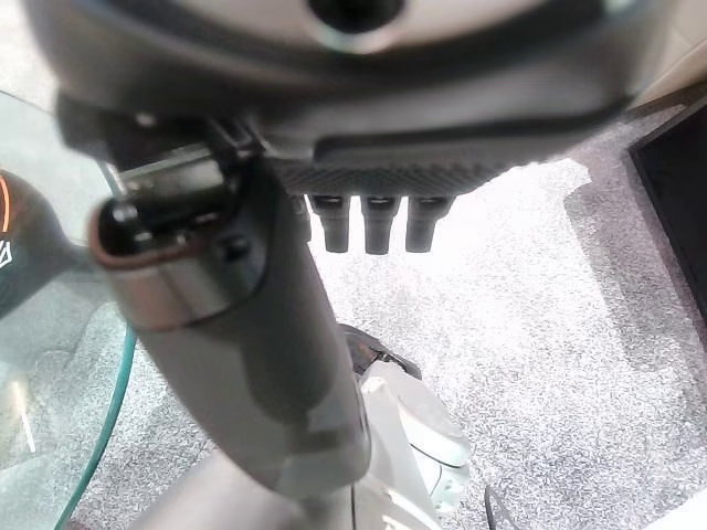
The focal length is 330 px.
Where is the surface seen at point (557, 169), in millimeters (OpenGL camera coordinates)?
(382, 196, -625)

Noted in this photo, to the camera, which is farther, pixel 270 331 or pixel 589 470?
pixel 589 470

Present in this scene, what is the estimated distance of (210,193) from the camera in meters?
0.055

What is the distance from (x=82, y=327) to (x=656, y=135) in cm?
106.6

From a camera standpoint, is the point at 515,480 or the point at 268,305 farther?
the point at 515,480

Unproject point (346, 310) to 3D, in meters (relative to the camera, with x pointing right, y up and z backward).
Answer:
(-0.011, -0.066, -0.606)

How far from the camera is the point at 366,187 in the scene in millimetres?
83

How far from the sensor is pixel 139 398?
23.69 inches

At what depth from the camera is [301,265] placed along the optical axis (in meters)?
0.065

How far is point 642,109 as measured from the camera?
0.574 m

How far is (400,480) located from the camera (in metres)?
0.117

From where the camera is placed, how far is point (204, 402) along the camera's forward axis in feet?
0.207

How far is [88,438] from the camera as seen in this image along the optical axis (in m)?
0.596

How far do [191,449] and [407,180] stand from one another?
2.193ft

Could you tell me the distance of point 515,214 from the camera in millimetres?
615

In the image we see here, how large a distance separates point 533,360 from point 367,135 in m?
0.628

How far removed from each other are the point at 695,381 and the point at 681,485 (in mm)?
172

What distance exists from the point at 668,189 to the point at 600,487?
0.505m

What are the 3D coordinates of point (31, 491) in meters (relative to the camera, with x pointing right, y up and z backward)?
(-0.578, -0.393, -0.586)

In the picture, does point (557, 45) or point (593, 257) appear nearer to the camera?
point (557, 45)

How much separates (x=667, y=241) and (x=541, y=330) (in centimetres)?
28.0
